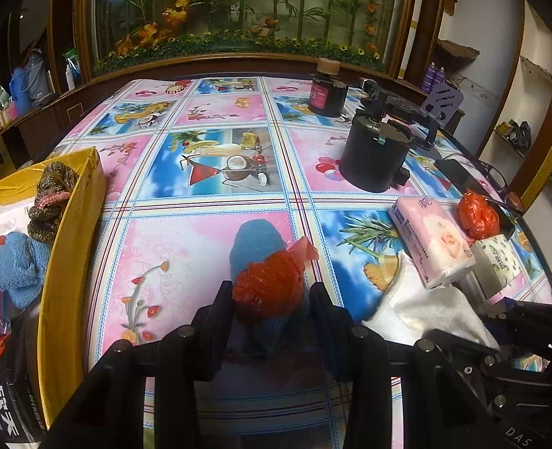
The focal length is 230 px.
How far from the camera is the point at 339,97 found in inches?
11.77

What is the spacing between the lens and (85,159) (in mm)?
146

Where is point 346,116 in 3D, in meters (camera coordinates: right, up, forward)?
(0.119, 0.180, 0.337)

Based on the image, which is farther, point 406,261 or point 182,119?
point 182,119

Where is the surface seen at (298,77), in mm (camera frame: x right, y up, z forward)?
(59, 385, 503)

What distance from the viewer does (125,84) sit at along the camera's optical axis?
2.796 feet

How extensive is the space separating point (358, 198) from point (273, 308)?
0.139m

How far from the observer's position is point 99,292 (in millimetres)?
113

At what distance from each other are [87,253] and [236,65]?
1.168 meters

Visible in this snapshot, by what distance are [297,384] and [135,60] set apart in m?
1.421

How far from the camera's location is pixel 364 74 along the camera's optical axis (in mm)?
1023

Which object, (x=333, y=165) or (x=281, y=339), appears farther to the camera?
(x=333, y=165)

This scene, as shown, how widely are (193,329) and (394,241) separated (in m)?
0.159

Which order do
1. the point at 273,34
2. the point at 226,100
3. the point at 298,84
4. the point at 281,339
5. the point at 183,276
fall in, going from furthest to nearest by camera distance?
the point at 273,34 > the point at 298,84 > the point at 226,100 > the point at 183,276 > the point at 281,339

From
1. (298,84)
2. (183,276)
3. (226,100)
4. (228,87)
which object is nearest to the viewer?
(183,276)

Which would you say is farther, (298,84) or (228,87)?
(298,84)

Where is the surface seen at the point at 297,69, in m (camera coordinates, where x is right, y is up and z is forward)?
(0.117, 0.821, 0.998)

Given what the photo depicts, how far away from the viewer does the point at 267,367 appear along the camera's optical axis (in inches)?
4.00

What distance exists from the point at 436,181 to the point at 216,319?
0.302 metres

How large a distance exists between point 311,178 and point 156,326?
17.5 centimetres

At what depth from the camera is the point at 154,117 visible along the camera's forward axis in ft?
0.929

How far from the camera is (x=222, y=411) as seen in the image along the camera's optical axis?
83mm

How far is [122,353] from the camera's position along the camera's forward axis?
58 millimetres
